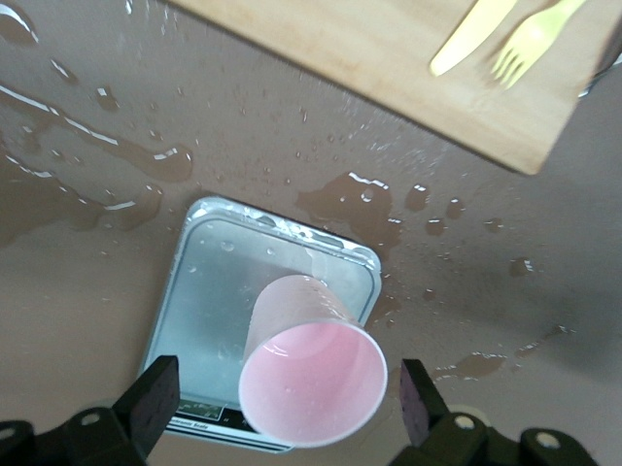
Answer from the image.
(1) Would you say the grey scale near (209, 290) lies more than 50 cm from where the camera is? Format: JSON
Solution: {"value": false}
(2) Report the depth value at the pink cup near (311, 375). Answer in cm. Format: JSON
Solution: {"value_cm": 24.1}
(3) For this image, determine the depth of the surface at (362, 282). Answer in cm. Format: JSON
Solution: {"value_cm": 27.0}
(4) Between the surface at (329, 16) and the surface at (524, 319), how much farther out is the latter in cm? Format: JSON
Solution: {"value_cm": 11.2}
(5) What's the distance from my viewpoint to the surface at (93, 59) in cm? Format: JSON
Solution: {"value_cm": 23.6}
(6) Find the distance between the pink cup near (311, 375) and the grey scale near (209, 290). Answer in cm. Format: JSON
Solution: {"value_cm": 8.7}
